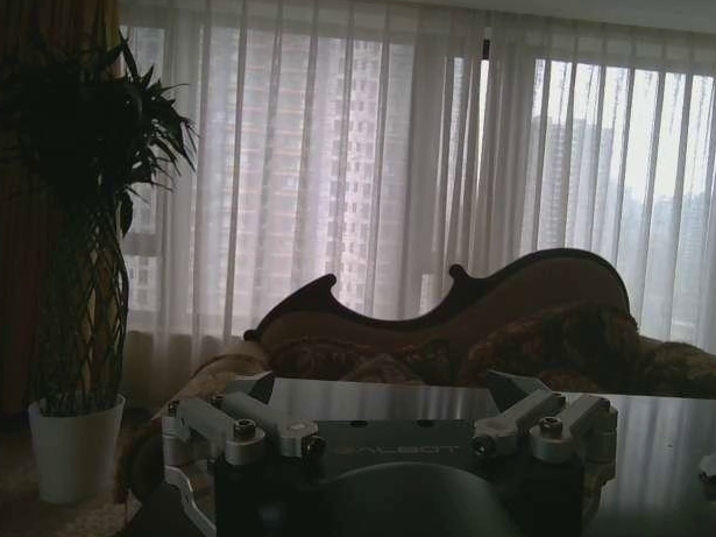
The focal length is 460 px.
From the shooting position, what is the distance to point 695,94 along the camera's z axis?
2.666 meters

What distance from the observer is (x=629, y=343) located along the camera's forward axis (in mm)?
1735

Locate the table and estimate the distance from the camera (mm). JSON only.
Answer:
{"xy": [449, 400], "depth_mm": 667}

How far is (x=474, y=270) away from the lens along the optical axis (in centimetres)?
259.0

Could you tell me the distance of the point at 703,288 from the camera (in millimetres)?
2700

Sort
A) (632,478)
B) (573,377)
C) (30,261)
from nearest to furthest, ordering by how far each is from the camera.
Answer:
1. (632,478)
2. (573,377)
3. (30,261)

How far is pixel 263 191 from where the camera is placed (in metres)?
2.484

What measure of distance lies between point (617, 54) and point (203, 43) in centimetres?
231.8

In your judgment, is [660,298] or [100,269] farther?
[660,298]

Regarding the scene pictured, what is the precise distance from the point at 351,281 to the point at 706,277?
2.110 meters

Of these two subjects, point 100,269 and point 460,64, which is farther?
point 460,64

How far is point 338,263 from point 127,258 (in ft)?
3.740

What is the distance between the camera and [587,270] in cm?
197.1

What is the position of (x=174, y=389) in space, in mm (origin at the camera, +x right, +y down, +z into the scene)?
(-982, 647, 2430)

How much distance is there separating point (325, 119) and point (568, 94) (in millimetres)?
1399

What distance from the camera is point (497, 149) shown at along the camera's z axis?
8.536 feet

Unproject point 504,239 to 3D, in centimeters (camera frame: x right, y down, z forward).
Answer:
(83.7, -16.6, 262.2)

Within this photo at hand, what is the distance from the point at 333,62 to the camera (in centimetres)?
248.4
